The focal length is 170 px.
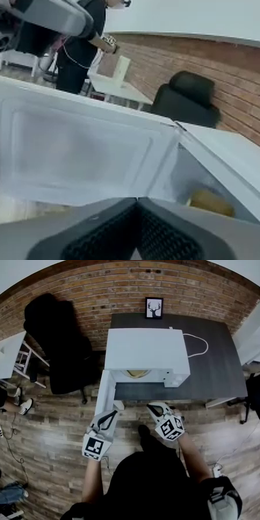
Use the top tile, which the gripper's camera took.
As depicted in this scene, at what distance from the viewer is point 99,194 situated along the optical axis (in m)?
0.386

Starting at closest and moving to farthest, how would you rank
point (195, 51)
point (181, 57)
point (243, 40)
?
point (243, 40) → point (195, 51) → point (181, 57)

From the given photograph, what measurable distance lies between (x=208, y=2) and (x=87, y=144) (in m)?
1.314

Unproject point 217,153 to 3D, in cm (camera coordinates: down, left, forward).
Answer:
(4.2, -14.7, 27.4)

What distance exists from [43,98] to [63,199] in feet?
0.738

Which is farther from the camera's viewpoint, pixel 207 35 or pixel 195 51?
pixel 195 51

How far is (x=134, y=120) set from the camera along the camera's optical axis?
0.317 metres

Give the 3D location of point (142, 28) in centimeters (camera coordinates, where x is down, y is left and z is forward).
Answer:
(-121.2, -13.6, 186.9)

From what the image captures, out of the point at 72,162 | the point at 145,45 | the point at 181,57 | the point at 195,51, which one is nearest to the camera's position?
the point at 72,162

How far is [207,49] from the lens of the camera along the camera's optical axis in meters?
1.159

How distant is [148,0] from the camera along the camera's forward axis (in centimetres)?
186.9

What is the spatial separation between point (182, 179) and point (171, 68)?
1.315 metres

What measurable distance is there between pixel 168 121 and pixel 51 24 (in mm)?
271

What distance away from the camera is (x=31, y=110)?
26.5cm

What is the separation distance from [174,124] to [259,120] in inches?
28.92

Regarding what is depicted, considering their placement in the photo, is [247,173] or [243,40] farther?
[243,40]

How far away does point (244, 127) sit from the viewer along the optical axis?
863 mm

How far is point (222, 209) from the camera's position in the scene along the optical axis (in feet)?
1.317

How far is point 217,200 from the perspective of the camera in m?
0.420

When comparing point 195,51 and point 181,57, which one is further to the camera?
point 181,57

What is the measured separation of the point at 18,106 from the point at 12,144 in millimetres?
76

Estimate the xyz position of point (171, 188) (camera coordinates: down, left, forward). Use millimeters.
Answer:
(160, -109, 455)

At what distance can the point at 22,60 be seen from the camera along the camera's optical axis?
10.512 feet
